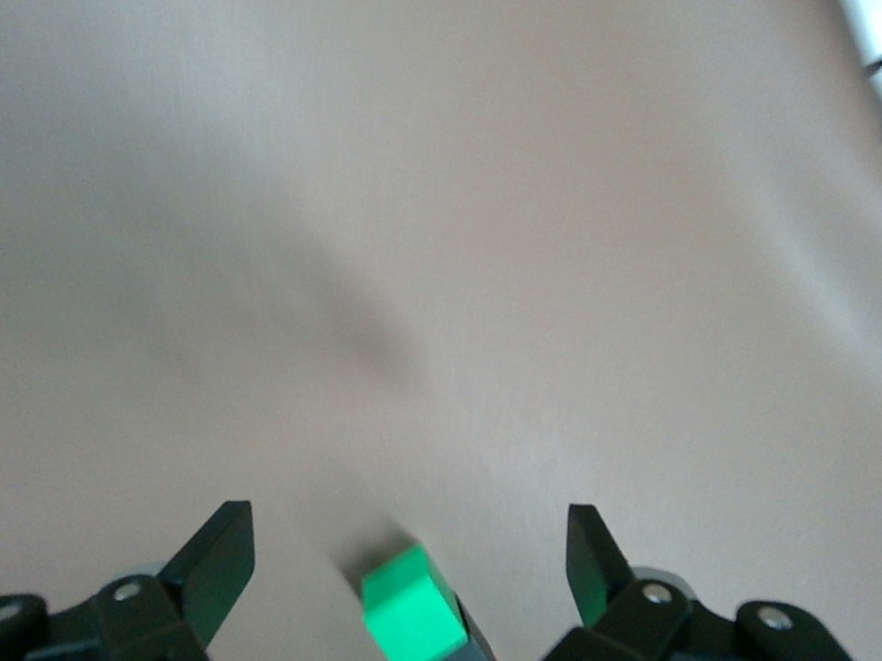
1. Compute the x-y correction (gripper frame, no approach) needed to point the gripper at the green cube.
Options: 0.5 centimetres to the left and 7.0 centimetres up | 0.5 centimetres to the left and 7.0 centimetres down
0.5 centimetres to the left and 7.0 centimetres down
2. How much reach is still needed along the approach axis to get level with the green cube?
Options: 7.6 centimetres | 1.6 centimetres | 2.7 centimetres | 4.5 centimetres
7.6 centimetres
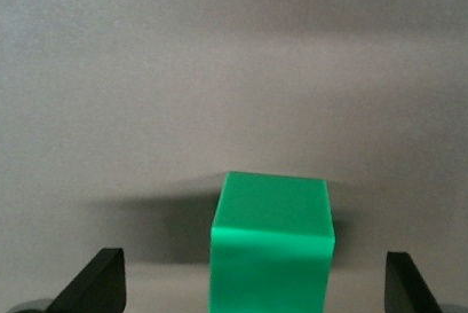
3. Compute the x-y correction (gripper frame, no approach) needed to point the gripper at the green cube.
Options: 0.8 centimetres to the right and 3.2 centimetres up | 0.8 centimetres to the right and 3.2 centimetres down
0.8 centimetres to the right and 3.2 centimetres up
